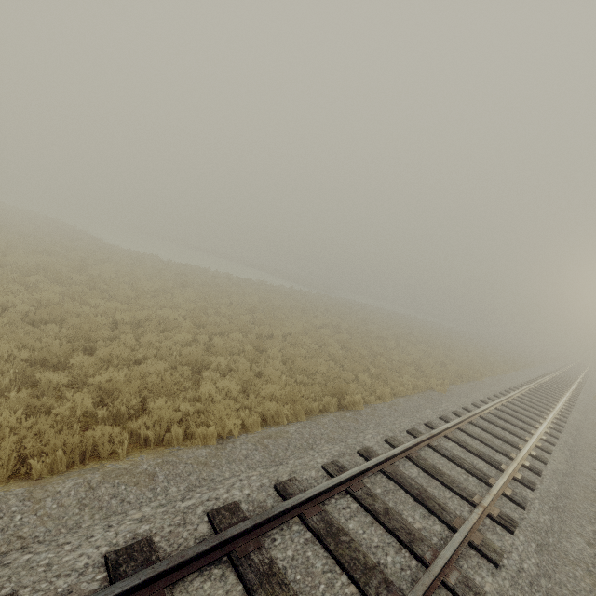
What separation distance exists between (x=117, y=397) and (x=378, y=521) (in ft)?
17.3

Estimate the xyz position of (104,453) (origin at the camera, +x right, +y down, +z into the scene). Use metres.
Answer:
(-3.10, 2.50, 4.79)

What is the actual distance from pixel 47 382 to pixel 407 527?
22.4 ft

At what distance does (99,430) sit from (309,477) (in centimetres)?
353

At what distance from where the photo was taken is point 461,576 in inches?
150

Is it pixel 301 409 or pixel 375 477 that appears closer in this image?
pixel 375 477

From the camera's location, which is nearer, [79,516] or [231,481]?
[79,516]

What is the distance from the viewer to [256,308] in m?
17.7

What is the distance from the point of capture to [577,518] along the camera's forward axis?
6.21 m

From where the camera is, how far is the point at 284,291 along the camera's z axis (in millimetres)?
32031

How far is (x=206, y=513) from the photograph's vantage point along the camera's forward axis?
3697 mm

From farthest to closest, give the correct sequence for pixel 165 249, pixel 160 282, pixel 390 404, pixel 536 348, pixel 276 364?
pixel 536 348, pixel 165 249, pixel 160 282, pixel 276 364, pixel 390 404

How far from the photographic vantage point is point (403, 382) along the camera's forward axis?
12.8 metres

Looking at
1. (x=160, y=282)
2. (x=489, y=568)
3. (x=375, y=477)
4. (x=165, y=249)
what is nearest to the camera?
(x=489, y=568)

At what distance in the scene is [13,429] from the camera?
14.5ft

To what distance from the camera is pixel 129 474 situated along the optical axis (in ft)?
13.5

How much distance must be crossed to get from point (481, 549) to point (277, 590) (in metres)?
3.24

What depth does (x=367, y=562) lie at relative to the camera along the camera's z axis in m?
3.61

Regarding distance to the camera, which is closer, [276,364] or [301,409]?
[301,409]

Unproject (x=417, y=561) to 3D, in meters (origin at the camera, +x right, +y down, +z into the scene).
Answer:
(1.57, 3.46, 3.92)
